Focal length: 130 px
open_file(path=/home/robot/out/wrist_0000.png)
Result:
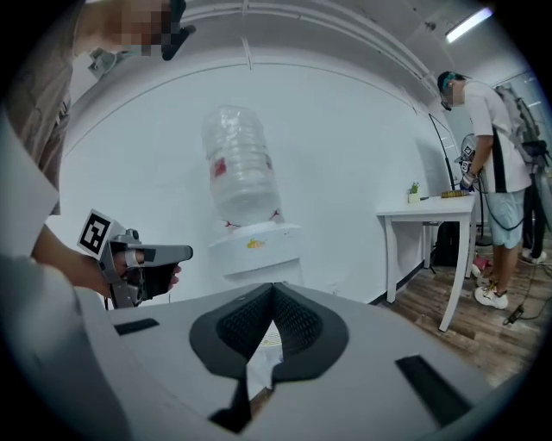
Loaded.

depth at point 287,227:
39.2cm
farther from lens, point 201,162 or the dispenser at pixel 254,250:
point 201,162
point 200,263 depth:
61.2cm
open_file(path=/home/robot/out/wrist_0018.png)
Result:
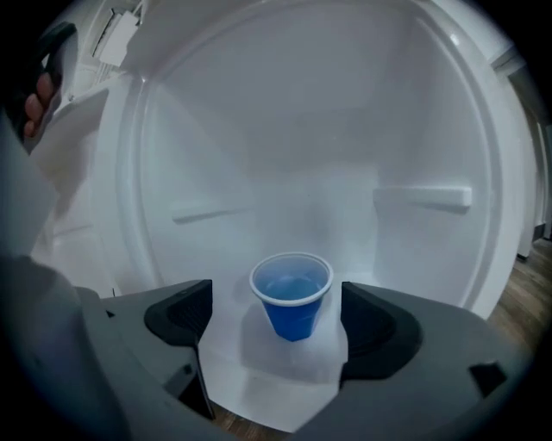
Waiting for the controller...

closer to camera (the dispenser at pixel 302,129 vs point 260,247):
the dispenser at pixel 302,129
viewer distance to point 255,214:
22.0cm
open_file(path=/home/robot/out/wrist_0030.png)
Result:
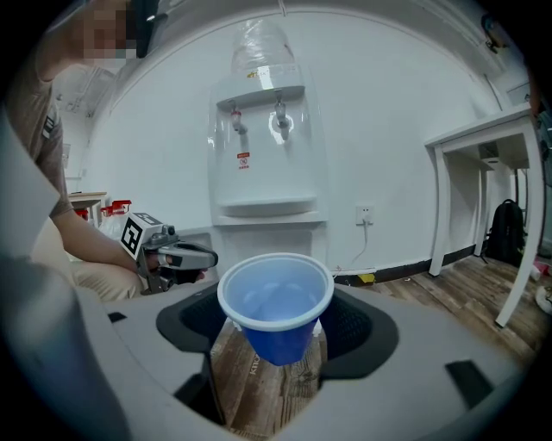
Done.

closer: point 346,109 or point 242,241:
point 242,241
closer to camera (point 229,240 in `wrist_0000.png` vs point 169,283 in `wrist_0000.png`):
point 169,283 in `wrist_0000.png`
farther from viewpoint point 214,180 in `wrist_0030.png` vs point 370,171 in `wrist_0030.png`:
point 370,171 in `wrist_0030.png`
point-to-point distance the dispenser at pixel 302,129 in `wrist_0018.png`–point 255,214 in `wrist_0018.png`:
15.7cm
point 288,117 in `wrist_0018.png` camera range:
16.9cm
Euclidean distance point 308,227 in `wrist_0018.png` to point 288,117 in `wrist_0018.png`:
17.6cm
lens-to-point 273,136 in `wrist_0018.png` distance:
18.4cm
